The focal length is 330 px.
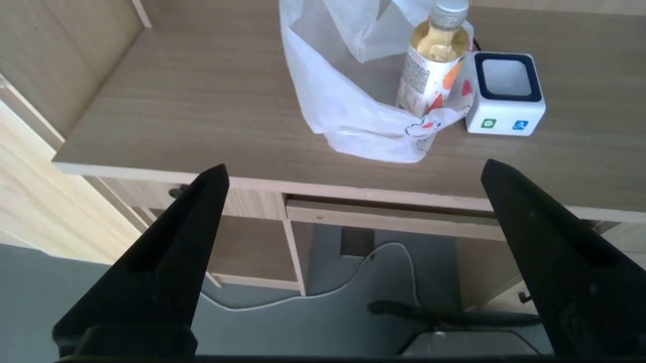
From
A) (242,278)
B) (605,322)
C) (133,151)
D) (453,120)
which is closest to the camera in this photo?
(605,322)

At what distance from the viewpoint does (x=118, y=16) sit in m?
0.58

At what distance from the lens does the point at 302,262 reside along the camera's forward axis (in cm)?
84.6

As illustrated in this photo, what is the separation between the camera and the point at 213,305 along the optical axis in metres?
1.04

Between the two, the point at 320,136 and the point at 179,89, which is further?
the point at 179,89

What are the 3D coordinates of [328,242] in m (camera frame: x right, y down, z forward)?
(0.027, 0.177, 1.150)

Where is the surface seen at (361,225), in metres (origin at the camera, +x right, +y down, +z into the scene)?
(0.069, 0.058, 0.562)

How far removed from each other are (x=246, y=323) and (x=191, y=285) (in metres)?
1.00

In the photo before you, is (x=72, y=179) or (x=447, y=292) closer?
(x=72, y=179)

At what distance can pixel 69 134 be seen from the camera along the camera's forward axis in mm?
519

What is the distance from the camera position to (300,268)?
83.8 cm

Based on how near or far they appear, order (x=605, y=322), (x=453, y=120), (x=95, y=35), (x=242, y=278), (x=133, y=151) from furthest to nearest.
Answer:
(x=242, y=278), (x=95, y=35), (x=133, y=151), (x=453, y=120), (x=605, y=322)

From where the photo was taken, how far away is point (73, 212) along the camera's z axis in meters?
0.71

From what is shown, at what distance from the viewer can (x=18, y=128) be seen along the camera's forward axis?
476mm

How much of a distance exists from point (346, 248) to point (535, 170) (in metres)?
0.74

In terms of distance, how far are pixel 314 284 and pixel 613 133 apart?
82.5 centimetres

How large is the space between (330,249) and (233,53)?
2.368 ft

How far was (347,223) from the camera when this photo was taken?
1.841 ft

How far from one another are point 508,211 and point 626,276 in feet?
0.13

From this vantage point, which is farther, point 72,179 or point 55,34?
point 72,179

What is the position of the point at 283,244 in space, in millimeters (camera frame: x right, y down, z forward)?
(-112, 163, 1020)

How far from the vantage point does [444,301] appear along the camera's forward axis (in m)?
1.03

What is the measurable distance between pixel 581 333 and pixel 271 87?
528mm
